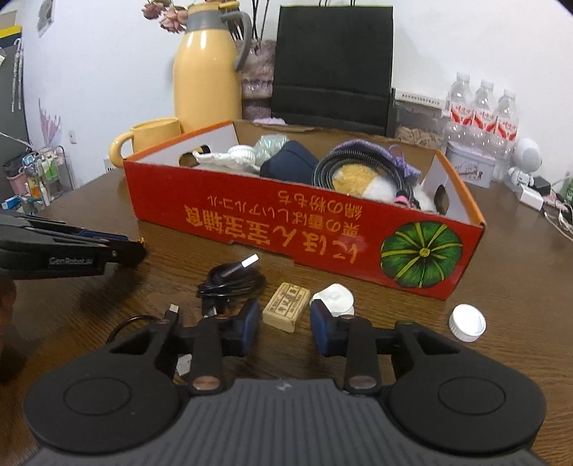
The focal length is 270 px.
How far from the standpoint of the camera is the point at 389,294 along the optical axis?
191 millimetres

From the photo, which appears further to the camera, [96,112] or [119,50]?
[96,112]

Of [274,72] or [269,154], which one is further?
[274,72]

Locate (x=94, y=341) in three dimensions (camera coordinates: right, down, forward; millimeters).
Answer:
(-133, 71, 141)

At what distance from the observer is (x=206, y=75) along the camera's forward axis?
1.332ft

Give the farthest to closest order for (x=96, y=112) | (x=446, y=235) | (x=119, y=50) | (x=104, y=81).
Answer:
(x=96, y=112) → (x=104, y=81) → (x=119, y=50) → (x=446, y=235)

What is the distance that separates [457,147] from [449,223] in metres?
0.395

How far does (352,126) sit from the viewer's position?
0.503 metres

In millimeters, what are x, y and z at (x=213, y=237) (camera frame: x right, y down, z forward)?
(-66, -2, 237)

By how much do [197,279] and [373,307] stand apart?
0.135 meters

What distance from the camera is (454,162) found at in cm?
43.1

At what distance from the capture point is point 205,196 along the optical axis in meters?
0.212

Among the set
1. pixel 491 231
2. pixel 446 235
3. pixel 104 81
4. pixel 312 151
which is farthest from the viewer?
pixel 104 81

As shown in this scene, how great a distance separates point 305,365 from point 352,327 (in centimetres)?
7.0

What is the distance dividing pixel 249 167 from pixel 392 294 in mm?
193

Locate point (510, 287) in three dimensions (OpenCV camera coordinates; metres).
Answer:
(0.224, 0.048, 0.192)

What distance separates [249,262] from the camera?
191mm

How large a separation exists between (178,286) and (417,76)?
2.090 ft

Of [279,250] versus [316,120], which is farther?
[316,120]

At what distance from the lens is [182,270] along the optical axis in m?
0.208

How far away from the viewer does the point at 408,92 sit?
1.282 feet

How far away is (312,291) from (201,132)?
0.278 meters

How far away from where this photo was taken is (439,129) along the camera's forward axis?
1.407 ft
